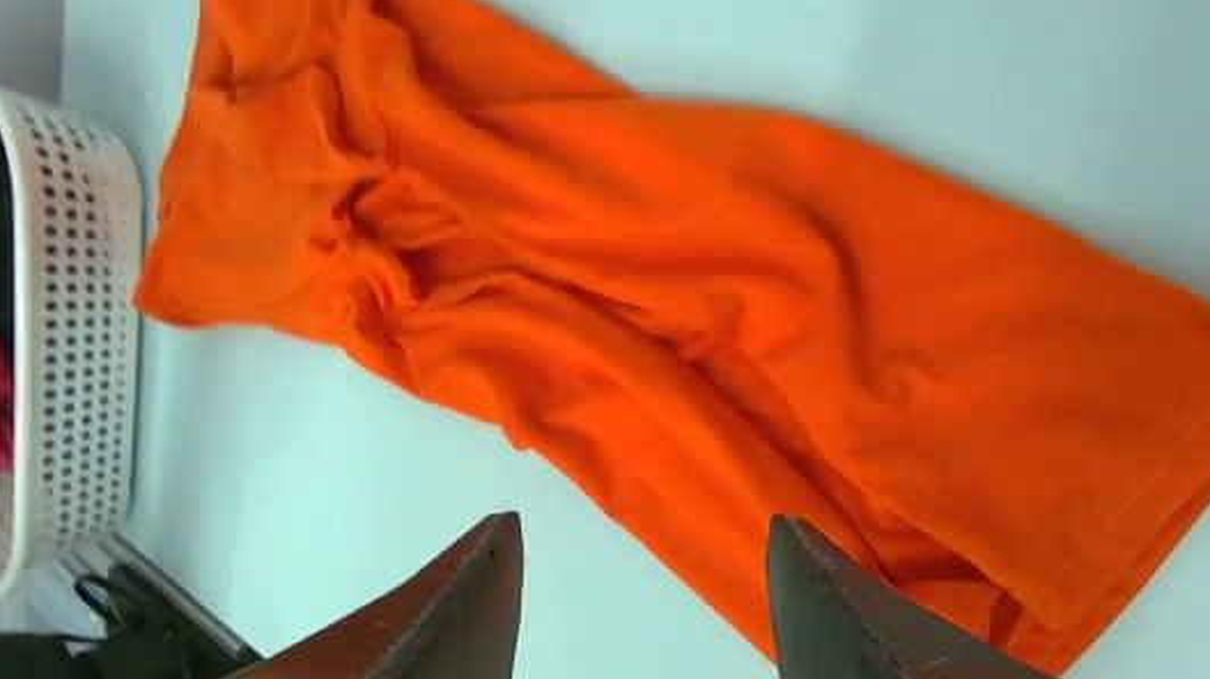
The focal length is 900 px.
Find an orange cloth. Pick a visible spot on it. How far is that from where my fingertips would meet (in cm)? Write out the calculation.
Where the fingertips would meet: pixel (643, 529), depth ≈ 14.9 cm
Orange cloth: pixel (735, 313), depth ≈ 35.2 cm
Ahead = object depth − fingertip depth = 35.2 − 14.9 = 20.3 cm
Right of the fingertips ≈ 3.4 cm
Down from the fingertips ≈ -6.2 cm
Total distance = √(ahead² + right² + down²) = √(20.3² + 3.4² + (-6.2)²) = 21.5 cm
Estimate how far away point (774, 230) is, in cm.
33.8
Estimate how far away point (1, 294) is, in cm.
56.0
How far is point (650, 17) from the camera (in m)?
0.373
